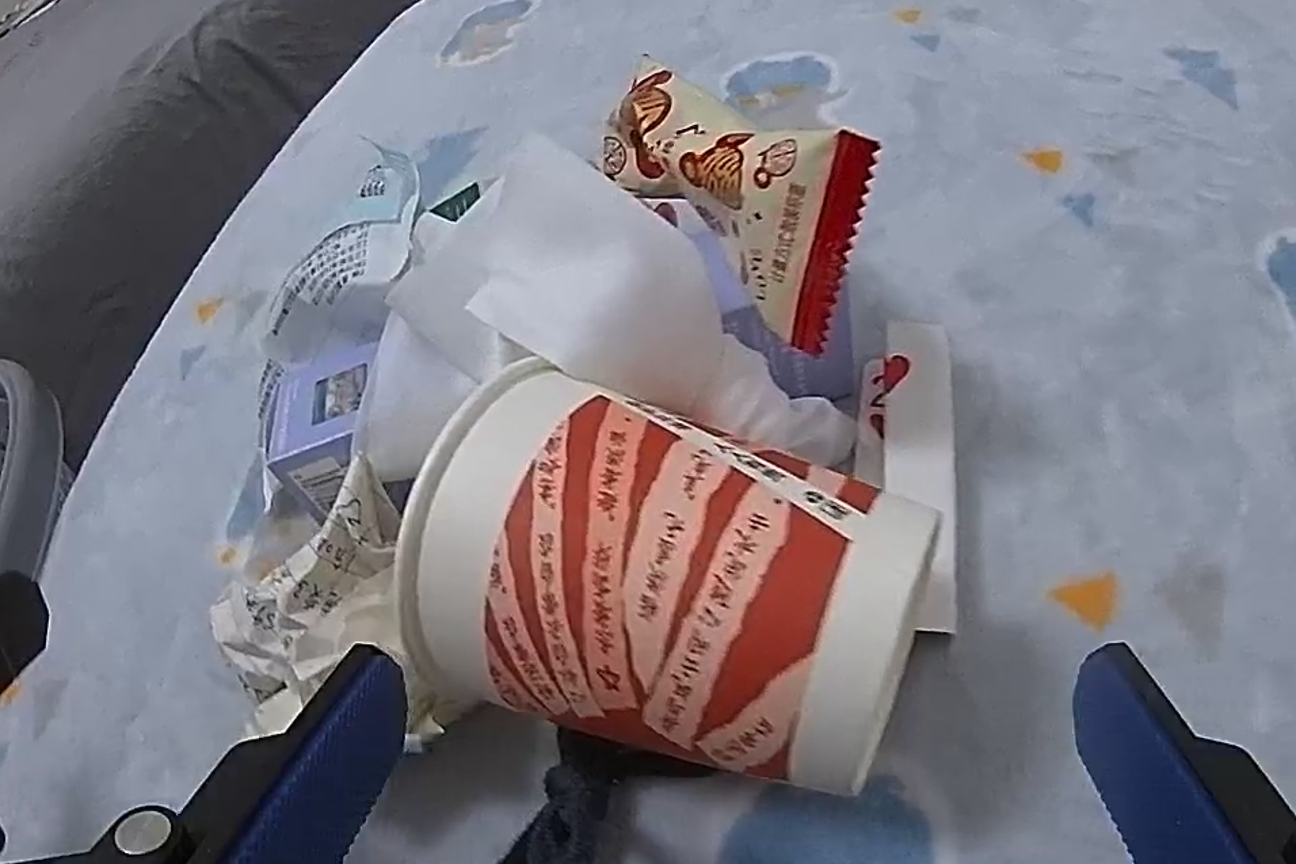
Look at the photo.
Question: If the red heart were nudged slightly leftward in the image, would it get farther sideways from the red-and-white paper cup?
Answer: no

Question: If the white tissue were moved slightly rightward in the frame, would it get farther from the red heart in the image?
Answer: no

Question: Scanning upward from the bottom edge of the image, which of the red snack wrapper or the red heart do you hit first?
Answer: the red heart

